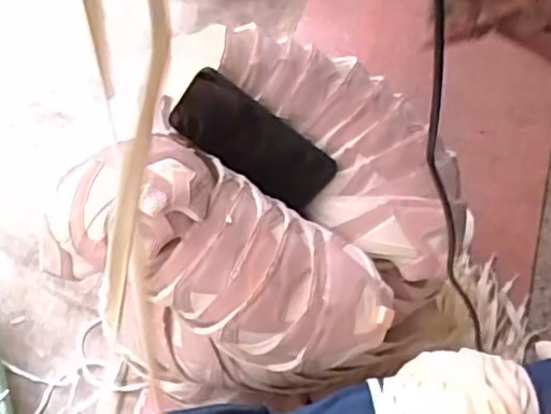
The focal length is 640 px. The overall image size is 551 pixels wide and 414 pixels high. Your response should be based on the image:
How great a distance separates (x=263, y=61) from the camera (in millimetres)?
656

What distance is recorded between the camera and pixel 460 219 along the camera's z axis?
0.669 metres

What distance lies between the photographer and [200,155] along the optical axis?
0.654 meters

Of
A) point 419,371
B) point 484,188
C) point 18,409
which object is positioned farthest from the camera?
point 484,188

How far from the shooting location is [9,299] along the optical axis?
3.409ft

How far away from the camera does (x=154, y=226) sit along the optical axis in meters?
0.575

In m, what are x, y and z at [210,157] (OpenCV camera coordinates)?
(-0.066, -0.050, 0.652)

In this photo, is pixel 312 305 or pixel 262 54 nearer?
pixel 312 305

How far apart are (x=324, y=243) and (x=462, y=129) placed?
23.36 inches

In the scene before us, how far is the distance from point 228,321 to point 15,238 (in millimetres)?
672

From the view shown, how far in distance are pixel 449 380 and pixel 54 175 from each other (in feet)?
2.872

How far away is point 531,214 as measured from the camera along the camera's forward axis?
1.053 meters

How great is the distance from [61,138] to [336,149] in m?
0.714

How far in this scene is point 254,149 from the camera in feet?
2.191

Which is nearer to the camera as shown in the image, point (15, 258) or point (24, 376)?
point (24, 376)

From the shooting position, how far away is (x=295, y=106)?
0.645m

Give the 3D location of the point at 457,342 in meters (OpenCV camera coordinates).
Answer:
(0.258, 0.191, 0.911)

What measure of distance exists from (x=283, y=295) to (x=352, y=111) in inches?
7.97

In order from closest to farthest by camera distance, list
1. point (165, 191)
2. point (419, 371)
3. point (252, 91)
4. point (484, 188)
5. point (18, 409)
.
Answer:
point (419, 371) → point (165, 191) → point (252, 91) → point (18, 409) → point (484, 188)

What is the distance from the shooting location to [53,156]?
1.182m

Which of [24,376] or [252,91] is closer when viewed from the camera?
[252,91]

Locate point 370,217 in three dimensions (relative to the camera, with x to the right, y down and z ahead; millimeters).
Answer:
(96, 10, 648)

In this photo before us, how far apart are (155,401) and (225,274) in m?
0.437
